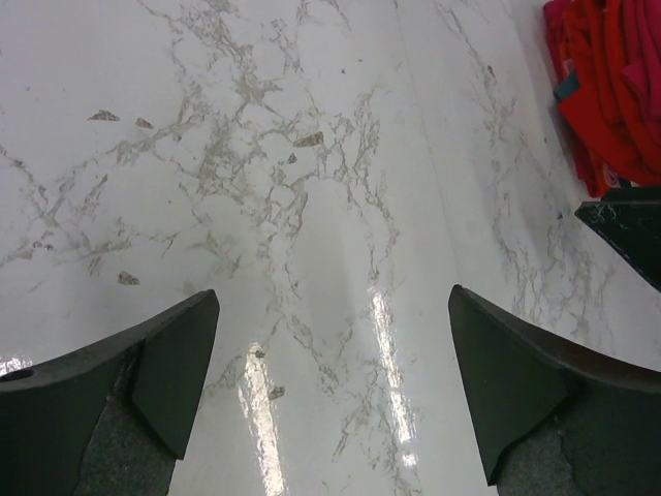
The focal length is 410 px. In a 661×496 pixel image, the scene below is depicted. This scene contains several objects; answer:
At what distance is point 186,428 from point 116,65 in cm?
21.1

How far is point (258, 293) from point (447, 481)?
189 mm

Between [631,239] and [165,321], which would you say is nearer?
[165,321]

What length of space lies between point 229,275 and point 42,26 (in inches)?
6.60

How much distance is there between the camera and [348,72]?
0.315 meters

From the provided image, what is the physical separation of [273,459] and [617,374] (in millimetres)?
201

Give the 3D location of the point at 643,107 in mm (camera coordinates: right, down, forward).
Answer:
(283, -130, 367)

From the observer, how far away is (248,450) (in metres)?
0.223

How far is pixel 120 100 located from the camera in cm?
22.8

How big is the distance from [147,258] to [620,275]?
0.482 metres

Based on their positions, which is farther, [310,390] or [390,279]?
[390,279]

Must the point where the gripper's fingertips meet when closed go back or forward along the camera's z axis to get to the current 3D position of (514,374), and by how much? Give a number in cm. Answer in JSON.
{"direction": "back", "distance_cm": 5.3}

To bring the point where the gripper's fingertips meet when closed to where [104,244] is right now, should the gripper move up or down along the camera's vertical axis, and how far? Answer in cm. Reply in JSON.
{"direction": "up", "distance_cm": 2.1}

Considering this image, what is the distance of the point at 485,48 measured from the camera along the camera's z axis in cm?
41.4

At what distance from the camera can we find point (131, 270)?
213mm

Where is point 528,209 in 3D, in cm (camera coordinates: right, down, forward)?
(18.7, -3.9, 39.2)

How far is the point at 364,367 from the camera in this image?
0.880ft

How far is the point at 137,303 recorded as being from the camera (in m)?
0.211

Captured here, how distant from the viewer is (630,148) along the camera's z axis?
38.3 cm

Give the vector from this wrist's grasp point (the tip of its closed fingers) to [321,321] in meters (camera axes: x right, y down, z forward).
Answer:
(-0.008, 0.028, 0.111)

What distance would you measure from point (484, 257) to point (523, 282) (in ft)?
0.166

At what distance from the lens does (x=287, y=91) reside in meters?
0.284

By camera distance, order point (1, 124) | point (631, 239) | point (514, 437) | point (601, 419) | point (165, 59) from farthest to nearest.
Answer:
point (631, 239) > point (165, 59) > point (1, 124) > point (514, 437) > point (601, 419)

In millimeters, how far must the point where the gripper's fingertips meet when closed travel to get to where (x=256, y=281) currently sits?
106

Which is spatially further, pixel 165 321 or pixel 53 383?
pixel 165 321

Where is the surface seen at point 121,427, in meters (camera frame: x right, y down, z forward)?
(-0.045, 0.037, 0.083)

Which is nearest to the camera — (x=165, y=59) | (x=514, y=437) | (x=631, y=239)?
(x=514, y=437)
